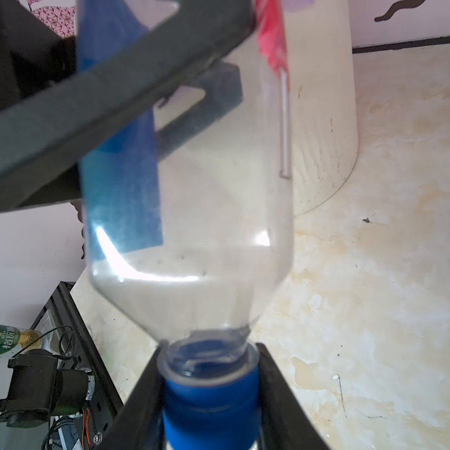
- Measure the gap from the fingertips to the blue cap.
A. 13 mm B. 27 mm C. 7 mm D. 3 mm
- B
